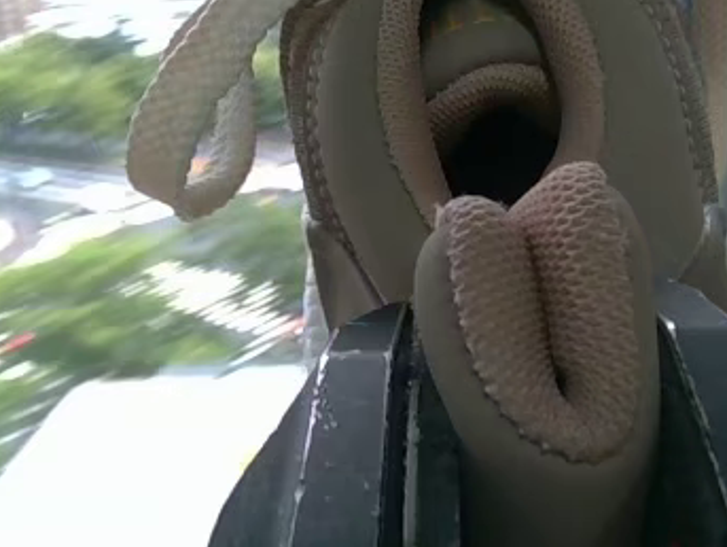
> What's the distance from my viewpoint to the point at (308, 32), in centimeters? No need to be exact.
11 cm
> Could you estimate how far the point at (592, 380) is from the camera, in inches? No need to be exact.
3 in
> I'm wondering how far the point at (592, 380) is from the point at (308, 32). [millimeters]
61 mm
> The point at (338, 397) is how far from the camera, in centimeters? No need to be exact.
7 cm
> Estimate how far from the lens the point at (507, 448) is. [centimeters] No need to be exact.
6 cm
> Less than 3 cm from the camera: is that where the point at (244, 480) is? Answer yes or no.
no
